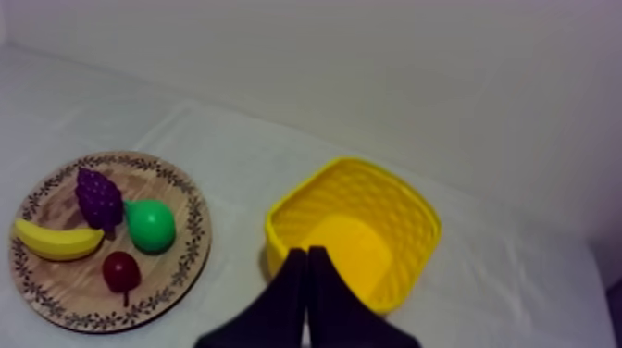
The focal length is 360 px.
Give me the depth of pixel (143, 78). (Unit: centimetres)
67.2 centimetres
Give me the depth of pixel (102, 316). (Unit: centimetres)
33.4 centimetres
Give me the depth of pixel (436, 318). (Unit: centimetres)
46.0 centimetres
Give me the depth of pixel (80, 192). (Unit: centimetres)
40.3 centimetres
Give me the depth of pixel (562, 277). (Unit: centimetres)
57.5 centimetres
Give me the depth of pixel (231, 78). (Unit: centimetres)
64.1 centimetres
